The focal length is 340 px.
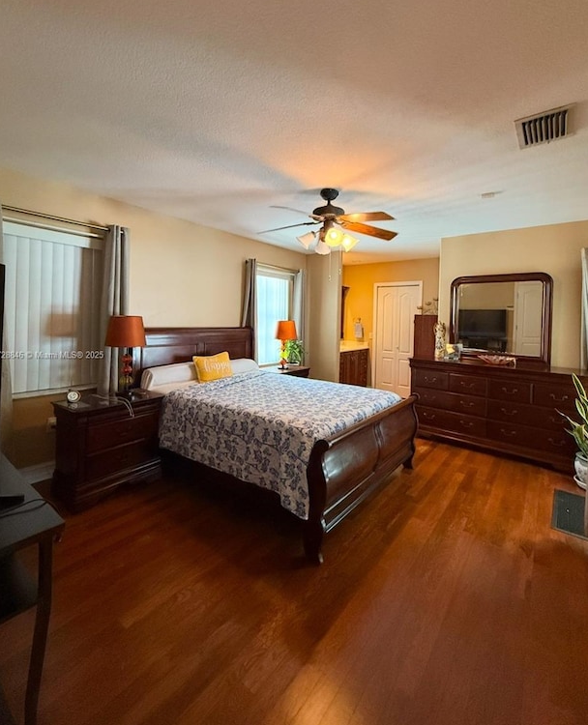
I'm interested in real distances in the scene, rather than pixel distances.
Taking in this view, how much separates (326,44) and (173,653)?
267cm

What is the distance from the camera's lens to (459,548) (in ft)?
7.30

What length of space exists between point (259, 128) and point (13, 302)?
2.37 m

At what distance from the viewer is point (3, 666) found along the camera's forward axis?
1.41 metres

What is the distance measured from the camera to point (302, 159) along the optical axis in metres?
2.41

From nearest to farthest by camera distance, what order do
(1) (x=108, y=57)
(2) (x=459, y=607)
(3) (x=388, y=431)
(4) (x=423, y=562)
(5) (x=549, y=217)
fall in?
(1) (x=108, y=57) → (2) (x=459, y=607) → (4) (x=423, y=562) → (3) (x=388, y=431) → (5) (x=549, y=217)

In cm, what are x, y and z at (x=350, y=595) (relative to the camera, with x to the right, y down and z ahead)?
(30, 123, 184)

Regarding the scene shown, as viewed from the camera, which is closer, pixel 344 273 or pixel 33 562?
pixel 33 562

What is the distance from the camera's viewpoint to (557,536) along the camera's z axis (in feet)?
7.75

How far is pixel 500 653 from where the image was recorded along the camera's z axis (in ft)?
5.03

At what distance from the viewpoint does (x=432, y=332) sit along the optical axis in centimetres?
520

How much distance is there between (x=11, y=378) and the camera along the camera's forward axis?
2666 mm

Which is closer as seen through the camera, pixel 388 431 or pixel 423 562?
pixel 423 562

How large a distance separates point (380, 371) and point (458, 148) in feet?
15.2

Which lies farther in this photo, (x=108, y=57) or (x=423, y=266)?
(x=423, y=266)

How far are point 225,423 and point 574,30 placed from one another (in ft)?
8.94

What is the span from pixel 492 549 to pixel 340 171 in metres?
2.84

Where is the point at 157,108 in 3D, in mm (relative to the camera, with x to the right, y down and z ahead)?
(-760, -1410, 1850)

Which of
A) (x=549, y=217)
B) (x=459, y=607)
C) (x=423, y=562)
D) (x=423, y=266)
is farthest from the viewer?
(x=423, y=266)

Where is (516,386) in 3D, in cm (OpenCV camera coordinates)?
(231, 24, 358)

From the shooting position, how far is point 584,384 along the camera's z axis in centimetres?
325

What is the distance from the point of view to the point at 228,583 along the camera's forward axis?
6.23 feet

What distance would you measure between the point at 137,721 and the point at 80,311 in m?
2.96
